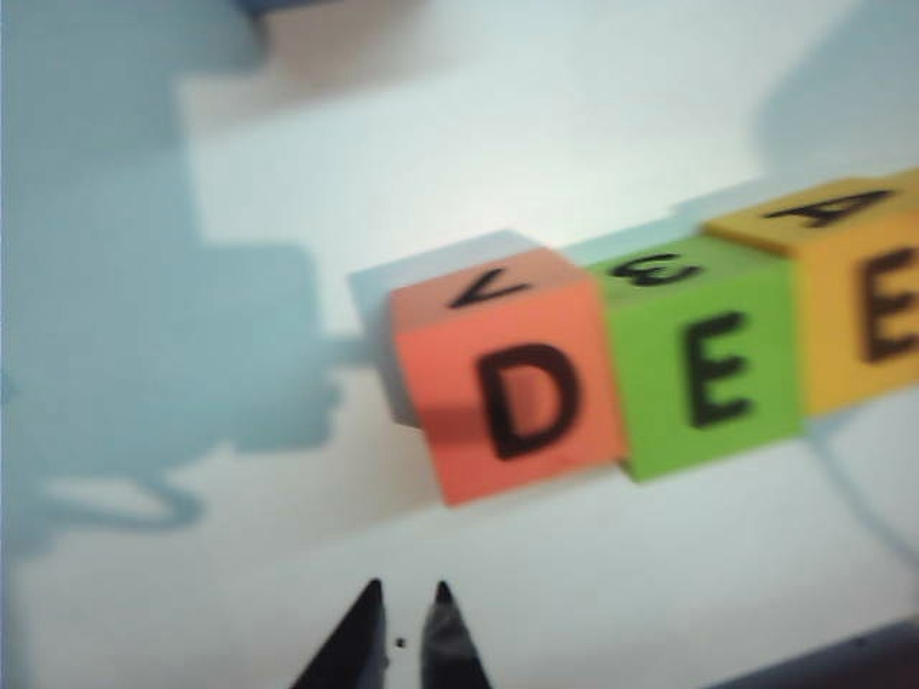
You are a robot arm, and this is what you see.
From the end effector fingertips to the red-orange block located at column 498, row 338 it is 74 millimetres.
In the gripper frame, the vertical correction needed to align with the green block located at column 700, row 307 is 10 millimetres up.
Counting only the direction the gripper points, the green block located at column 700, row 307 is ahead of the jaw tips by 81 millimetres.
Along the tool axis, the yellow-orange block located at column 847, row 230 sits beyond the tool tip by 89 millimetres.
